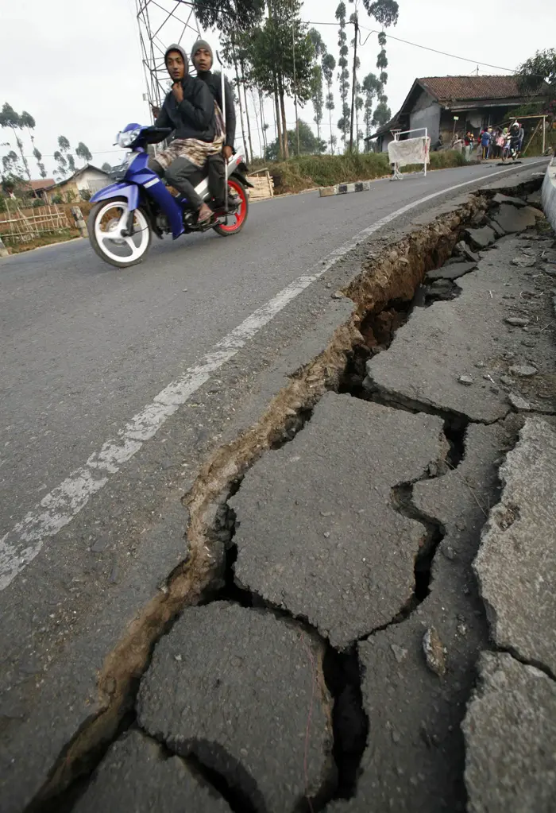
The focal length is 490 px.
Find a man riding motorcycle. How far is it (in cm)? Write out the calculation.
Pixel: (187, 132)
Edges: (179, 45), (198, 221)
Size in pixels = sqrt((198 - 179)^2 + (221 - 45)^2) = 177 px
Real size ≈ 148.9 cm
Depth = focal length * real size / size in pixels = 490 * 148.9 / 177 = 412.2 cm
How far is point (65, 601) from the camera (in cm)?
214.0
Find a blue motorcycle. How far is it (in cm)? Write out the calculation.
Pixel: (154, 203)
Edges: (90, 217), (250, 183)
Size in pixels = sqrt((250 - 90)^2 + (217 - 183)^2) = 164 px
Real size ≈ 137.8 cm
Depth = focal length * real size / size in pixels = 490 * 137.8 / 164 = 411.7 cm
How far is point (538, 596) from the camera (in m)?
2.115
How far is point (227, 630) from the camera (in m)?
2.125
